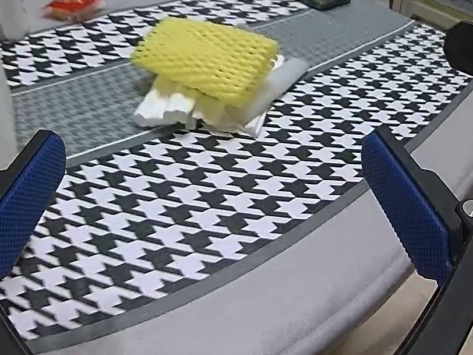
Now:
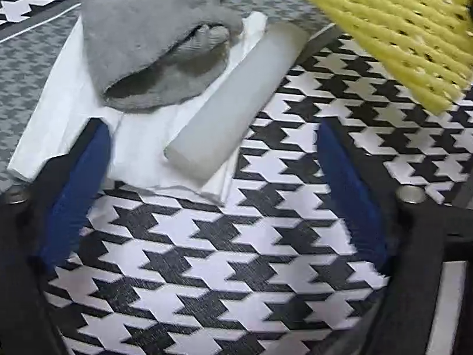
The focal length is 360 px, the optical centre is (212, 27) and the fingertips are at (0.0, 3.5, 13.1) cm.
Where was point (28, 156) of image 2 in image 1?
[145, 111]
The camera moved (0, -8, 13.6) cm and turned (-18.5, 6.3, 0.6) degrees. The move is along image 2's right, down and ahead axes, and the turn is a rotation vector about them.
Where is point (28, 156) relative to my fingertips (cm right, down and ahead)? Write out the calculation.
Match in image 1: (145, 111)
Lens distortion: too large to triangulate
Estimated depth ≈ 13.4 cm
Right of the camera ≈ -8.0 cm
Down from the camera ≈ 5.6 cm
From the fingertips = (right, down, depth) − fingertips = (-8.0, 5.6, 13.4) − (0.0, 3.5, 13.1) = (-8.0, 2.1, 0.3) cm
Would the fingertips close on that exact spot? no
